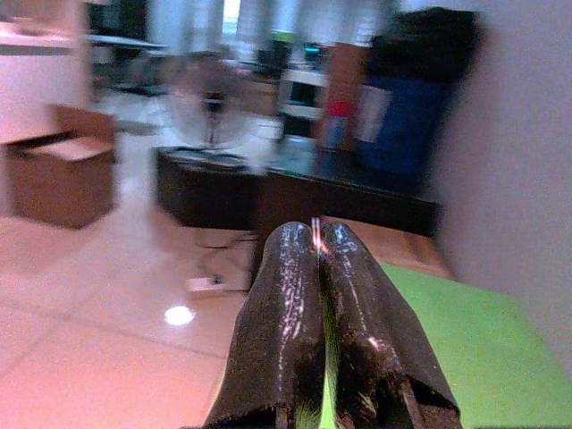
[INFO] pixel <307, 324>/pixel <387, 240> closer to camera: Pixel <307, 324>.
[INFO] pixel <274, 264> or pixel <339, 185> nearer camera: Pixel <274, 264>.
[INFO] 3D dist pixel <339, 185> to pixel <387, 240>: 0.19 m.
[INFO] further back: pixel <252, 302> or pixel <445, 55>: Pixel <445, 55>.
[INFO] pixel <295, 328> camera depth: 0.06 m.
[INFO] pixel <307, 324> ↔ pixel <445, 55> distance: 1.11 m.
